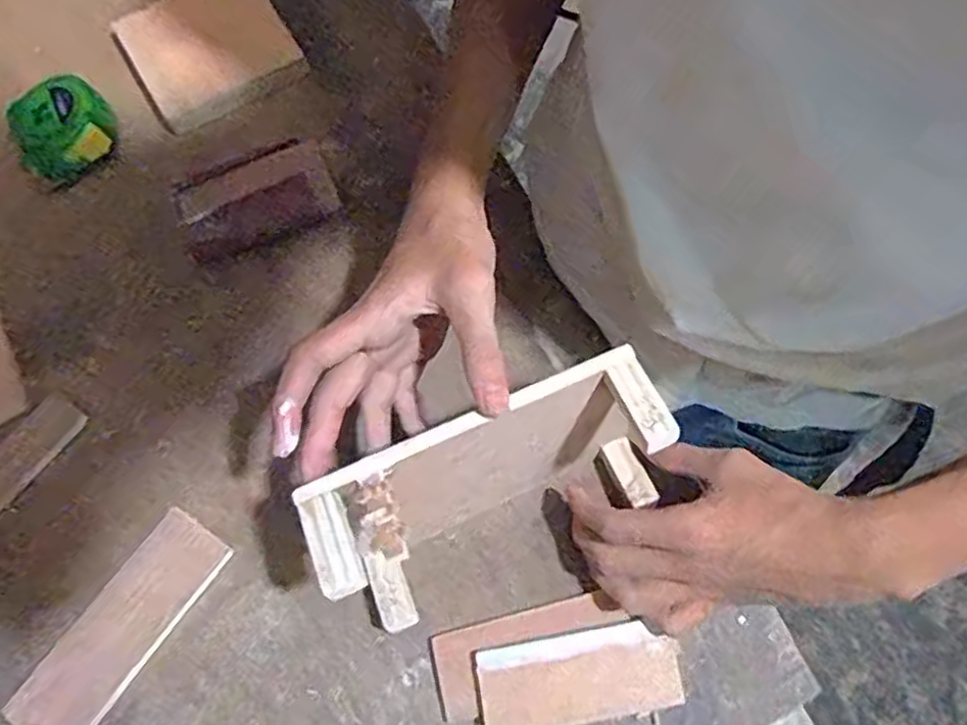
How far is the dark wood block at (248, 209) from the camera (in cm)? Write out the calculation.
Opposite edges: (177, 212), (332, 151)
Real size ≈ 12.2 cm
Size in pixels = √((332 - 177)² + (212 - 151)²) = 167 px
Focal length ≈ 700 px
Distance from the camera = focal length × real size / size in pixels = 700 × 12.2 / 167 = 51.1 cm
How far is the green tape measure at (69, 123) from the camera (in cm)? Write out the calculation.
Opposite edges: (21, 163), (106, 100)
Real size ≈ 7.9 cm
Size in pixels = √((106 - 21)² + (163 - 100)²) = 106 px
Distance from the camera = focal length × real size / size in pixels = 700 × 7.9 / 106 = 52.2 cm
